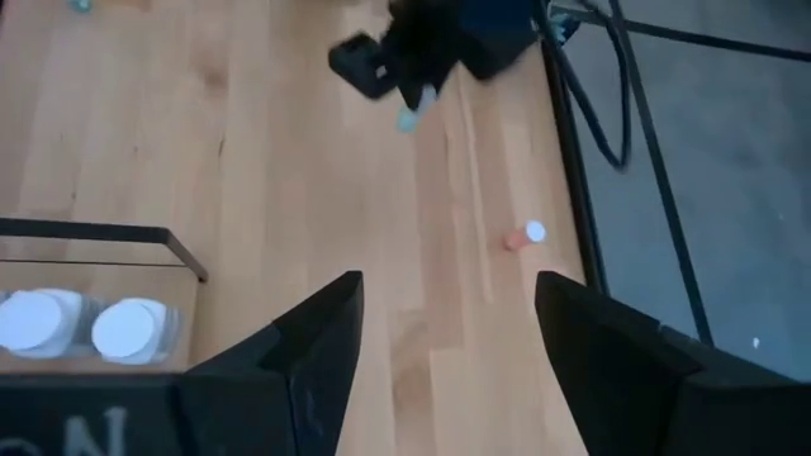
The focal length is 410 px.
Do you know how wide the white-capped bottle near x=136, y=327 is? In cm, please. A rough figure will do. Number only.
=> 5
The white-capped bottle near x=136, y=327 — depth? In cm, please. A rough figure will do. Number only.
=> 30
